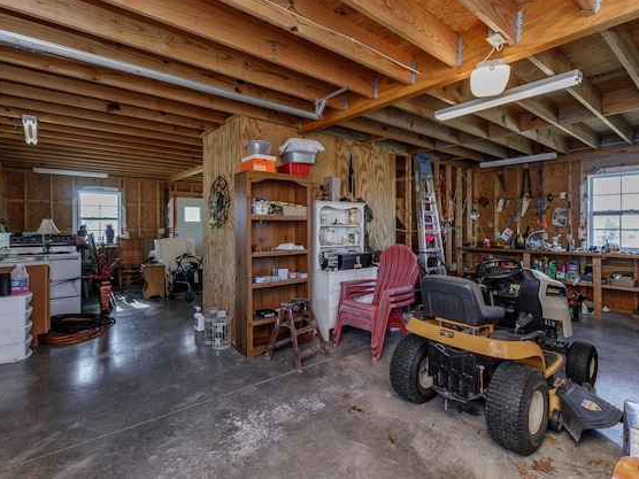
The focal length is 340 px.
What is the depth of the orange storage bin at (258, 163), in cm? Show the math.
Edges: (239, 163), (276, 164)
Real size ≈ 38.8 cm
Size in the image = sqrt((276 - 239)^2 + (164 - 163)^2) = 37 px
Depth = focal length * real size / size in the image = 340 * 38.8 / 37 = 356.5 cm
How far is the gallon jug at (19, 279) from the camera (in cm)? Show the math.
Edges: (19, 263), (20, 294)
Real size ≈ 32.2 cm
Size in the image = sqrt((20 - 19)^2 + (294 - 263)^2) = 31 px
Depth = focal length * real size / size in the image = 340 * 32.2 / 31 = 353.2 cm
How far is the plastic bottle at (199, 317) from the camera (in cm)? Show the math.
Edges: (198, 306), (199, 332)
Real size ≈ 33.0 cm
Size in the image = sqrt((199 - 198)^2 + (332 - 306)^2) = 26 px
Depth = focal length * real size / size in the image = 340 * 33.0 / 26 = 431.5 cm
